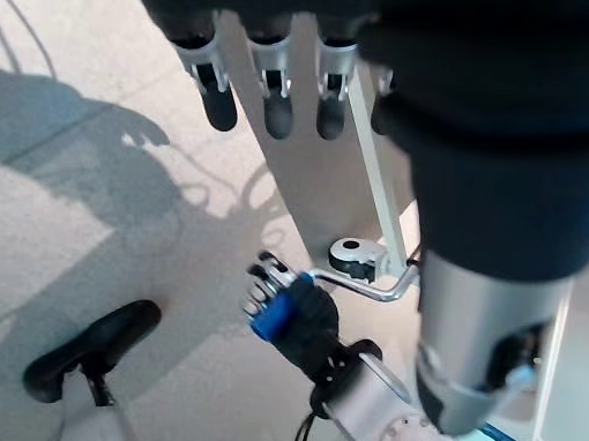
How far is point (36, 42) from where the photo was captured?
0.486 m

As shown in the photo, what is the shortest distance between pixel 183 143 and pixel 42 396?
1.430ft

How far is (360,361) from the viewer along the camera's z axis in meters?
0.300

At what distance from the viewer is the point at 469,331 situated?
73 millimetres

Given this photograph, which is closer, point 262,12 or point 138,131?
point 262,12

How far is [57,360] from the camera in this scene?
0.544m

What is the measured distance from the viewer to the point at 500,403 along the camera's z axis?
82mm

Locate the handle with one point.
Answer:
(375, 292)

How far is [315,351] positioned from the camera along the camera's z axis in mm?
346

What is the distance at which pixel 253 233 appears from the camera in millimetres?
725

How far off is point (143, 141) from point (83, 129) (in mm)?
77

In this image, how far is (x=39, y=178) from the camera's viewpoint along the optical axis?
0.514m

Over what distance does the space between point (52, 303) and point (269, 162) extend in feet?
1.379

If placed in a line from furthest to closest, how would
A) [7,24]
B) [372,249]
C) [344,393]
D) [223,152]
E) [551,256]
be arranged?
[372,249], [223,152], [7,24], [344,393], [551,256]

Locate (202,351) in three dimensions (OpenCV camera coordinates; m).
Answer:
(-0.181, 0.261, 0.708)

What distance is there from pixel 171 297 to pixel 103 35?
1.325ft

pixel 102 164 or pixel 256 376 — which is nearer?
pixel 102 164

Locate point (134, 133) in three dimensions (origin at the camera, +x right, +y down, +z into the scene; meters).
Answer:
(-0.236, -0.127, 0.570)
